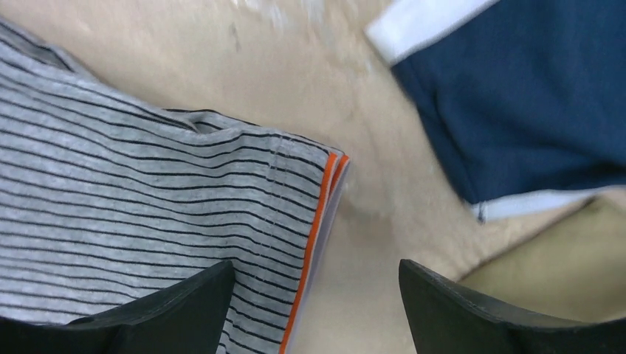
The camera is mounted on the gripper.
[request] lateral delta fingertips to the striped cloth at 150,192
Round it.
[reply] left by 7 centimeters
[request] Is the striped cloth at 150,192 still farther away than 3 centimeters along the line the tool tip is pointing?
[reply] no
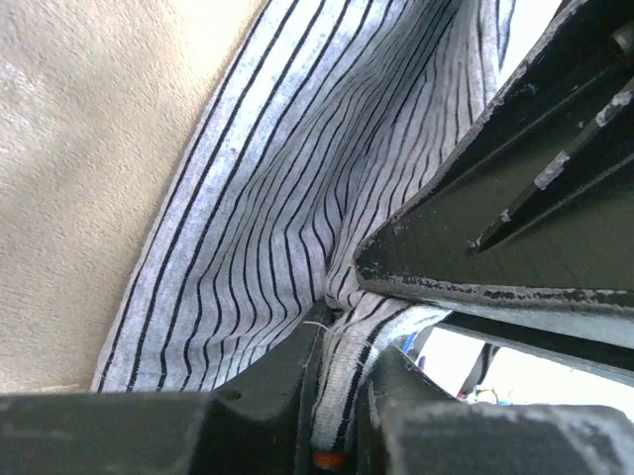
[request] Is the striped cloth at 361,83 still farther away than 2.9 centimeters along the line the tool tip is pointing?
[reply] yes
